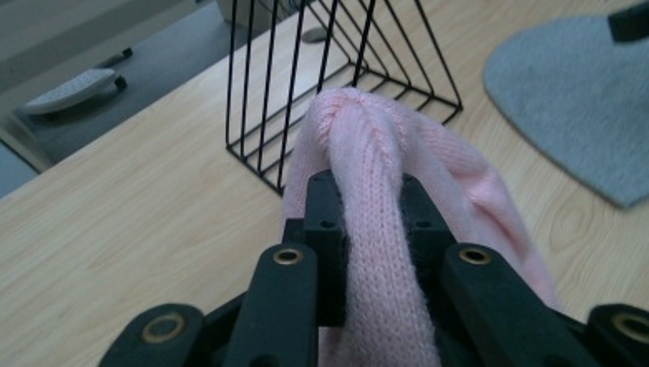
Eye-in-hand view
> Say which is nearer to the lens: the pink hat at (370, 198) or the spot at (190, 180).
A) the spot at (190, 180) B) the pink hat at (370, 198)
B
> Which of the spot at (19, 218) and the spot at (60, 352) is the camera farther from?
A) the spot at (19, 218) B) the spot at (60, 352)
A
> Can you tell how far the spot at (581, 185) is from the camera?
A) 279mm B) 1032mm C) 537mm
A
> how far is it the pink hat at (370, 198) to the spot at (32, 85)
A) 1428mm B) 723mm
A
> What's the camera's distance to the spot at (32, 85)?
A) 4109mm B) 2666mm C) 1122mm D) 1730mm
C
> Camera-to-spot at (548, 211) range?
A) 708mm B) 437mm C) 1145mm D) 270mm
D
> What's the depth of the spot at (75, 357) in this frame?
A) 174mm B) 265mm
B
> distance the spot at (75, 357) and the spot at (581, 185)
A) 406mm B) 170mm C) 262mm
A
